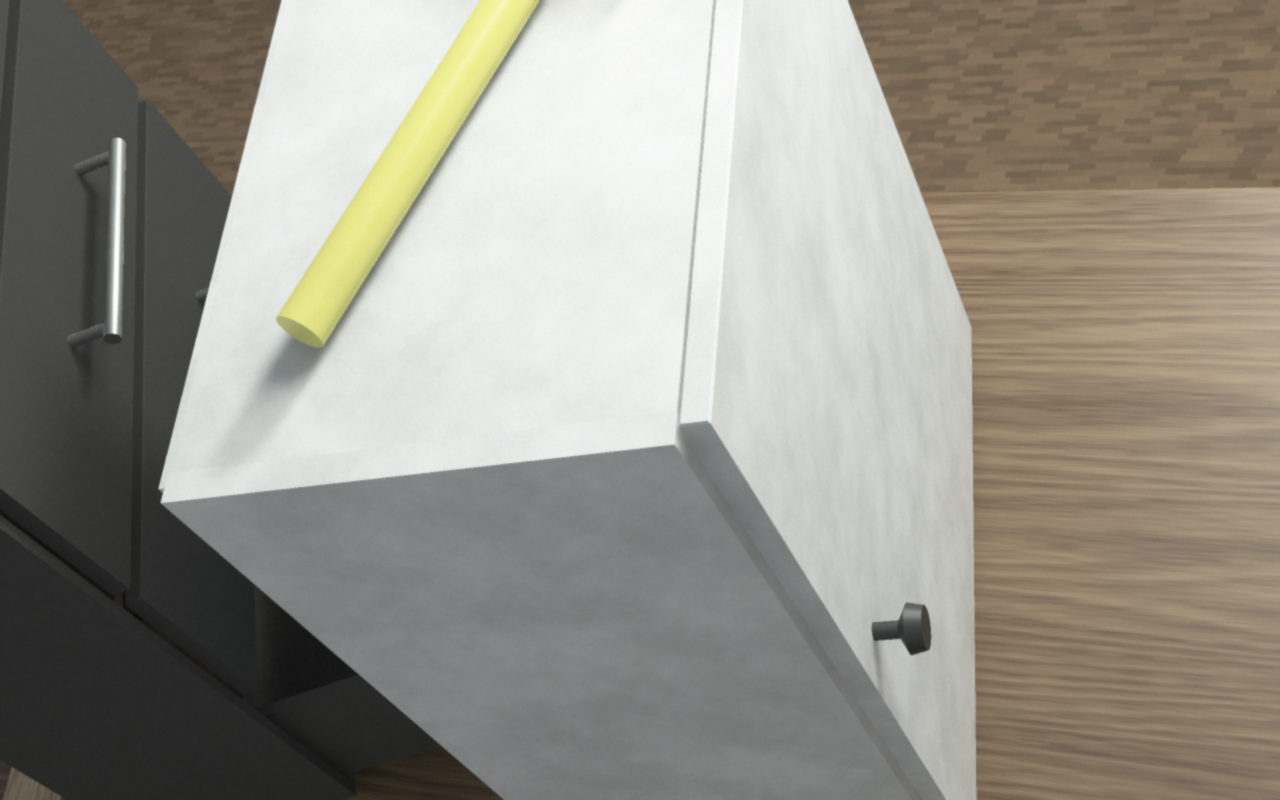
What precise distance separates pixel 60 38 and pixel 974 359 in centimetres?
68.6

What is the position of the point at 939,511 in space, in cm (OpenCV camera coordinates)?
(19.1, 7.1, 118.5)

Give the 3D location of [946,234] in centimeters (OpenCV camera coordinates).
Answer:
(23.7, -12.8, 143.6)

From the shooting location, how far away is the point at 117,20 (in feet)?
11.73

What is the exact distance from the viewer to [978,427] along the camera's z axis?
1.34m

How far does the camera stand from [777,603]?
875mm

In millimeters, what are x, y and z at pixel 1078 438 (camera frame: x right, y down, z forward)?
(307, 27, 1303)

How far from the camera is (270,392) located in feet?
2.80

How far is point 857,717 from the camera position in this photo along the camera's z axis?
0.99m

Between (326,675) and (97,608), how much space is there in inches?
12.81

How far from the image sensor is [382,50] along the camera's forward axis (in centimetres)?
95.4

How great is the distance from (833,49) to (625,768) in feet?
1.41

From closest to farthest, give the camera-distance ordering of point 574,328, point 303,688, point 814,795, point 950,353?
point 574,328 < point 814,795 < point 950,353 < point 303,688

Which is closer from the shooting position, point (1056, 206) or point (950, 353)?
point (950, 353)

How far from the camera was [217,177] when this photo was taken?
10.594 feet

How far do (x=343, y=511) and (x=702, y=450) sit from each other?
6.72 inches

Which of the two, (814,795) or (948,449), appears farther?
(948,449)

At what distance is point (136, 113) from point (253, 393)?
57.3 centimetres

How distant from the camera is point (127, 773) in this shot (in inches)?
50.30

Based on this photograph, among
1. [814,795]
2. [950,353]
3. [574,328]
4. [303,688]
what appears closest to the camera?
[574,328]

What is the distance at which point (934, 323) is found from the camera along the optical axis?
1.24 meters

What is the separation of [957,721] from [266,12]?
2.60m
